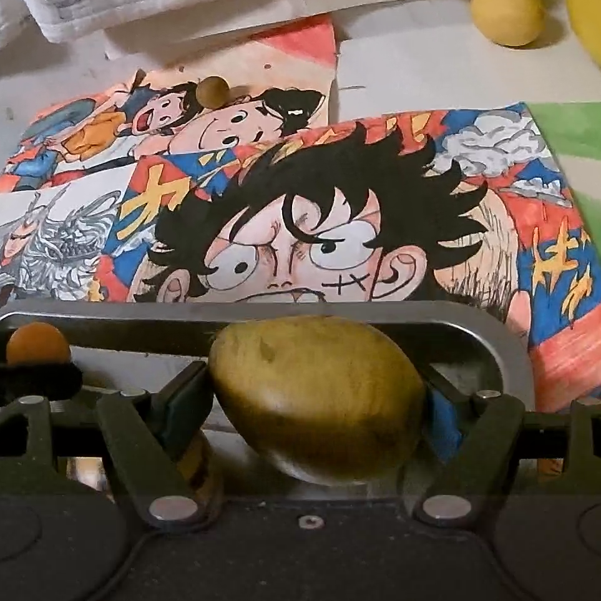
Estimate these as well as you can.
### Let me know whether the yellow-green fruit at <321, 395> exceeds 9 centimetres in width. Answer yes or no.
no

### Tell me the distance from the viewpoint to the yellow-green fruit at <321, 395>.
around 10.6 centimetres

